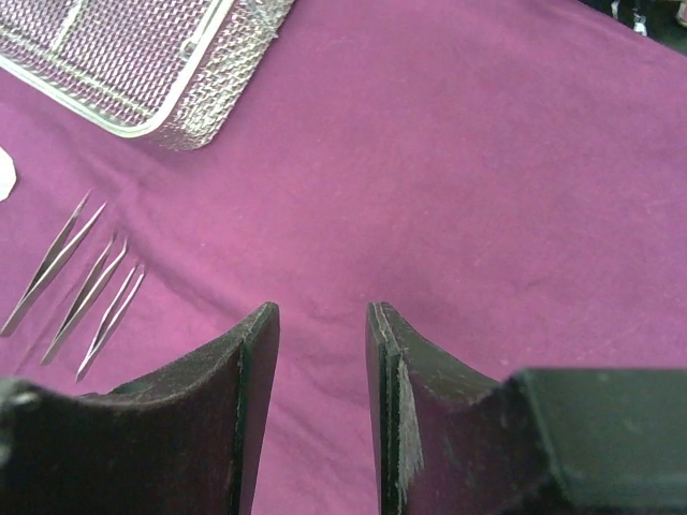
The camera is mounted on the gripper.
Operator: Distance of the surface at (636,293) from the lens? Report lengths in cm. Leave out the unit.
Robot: 24.8
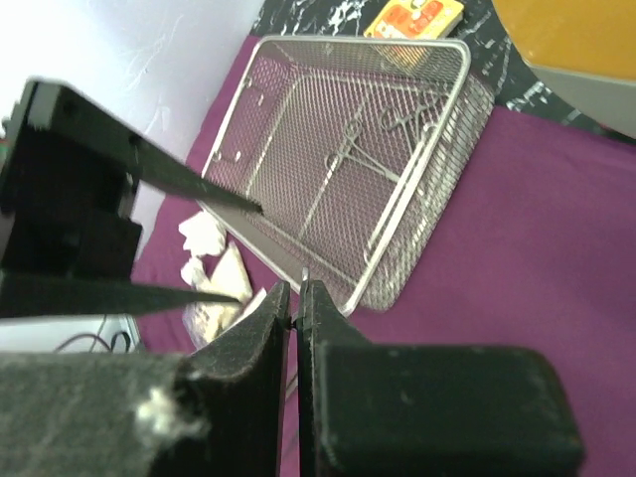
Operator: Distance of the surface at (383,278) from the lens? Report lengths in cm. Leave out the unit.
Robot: 33.2
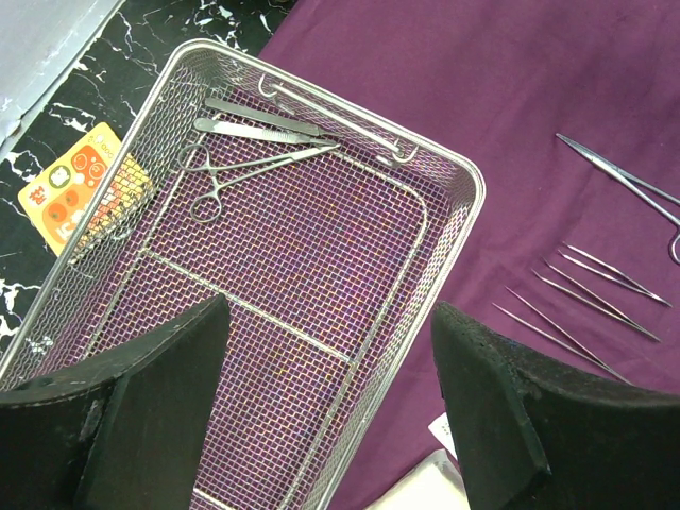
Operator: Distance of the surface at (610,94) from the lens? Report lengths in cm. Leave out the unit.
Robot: 35.1
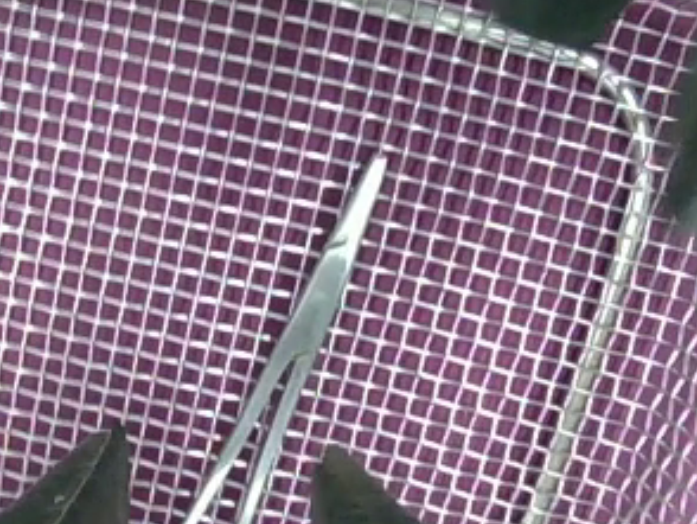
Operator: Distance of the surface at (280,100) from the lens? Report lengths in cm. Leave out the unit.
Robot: 19.8
